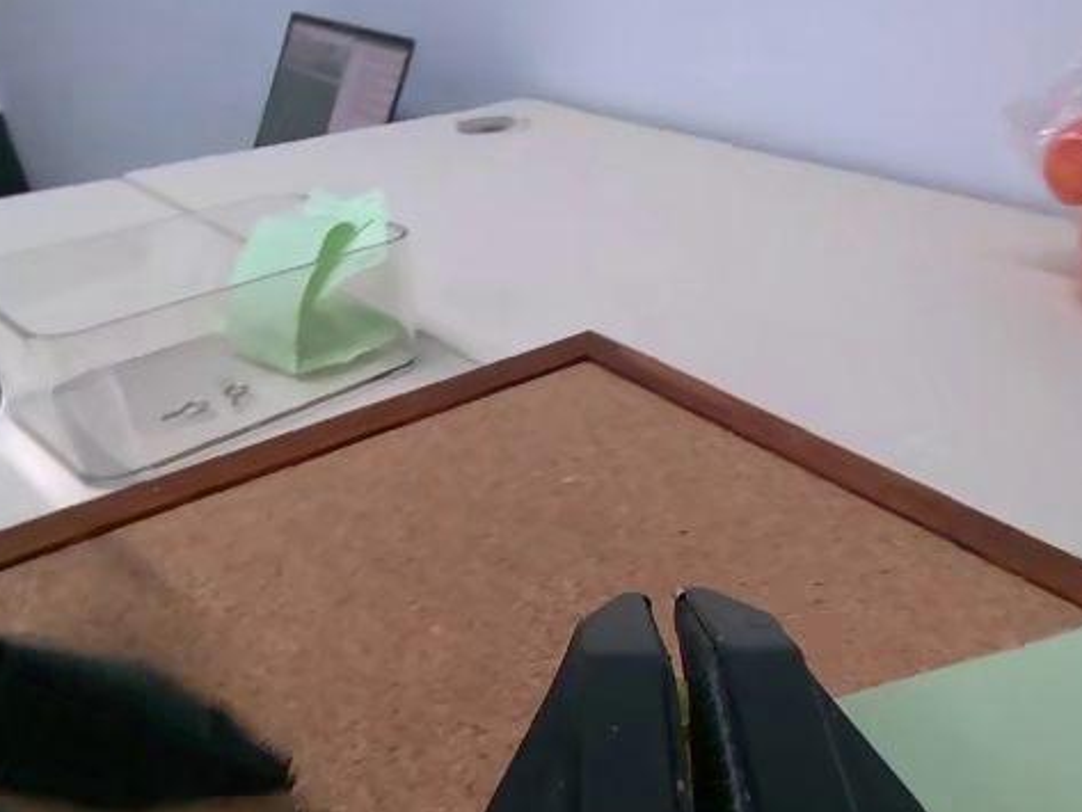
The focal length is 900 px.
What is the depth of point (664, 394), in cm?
32.8
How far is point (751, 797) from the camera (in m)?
0.065
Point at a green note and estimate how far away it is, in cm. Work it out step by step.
Location: (298, 323)
Endpoints: (297, 214), (322, 368)
Size in the image = √((322 − 297)² + (368 − 214)²) = 156 px
Physical size ≈ 6.9 cm
Distance from the camera = focal length × physical size ÷ size in the image = 900 × 6.9 ÷ 156 = 39.8 cm
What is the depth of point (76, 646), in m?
0.222
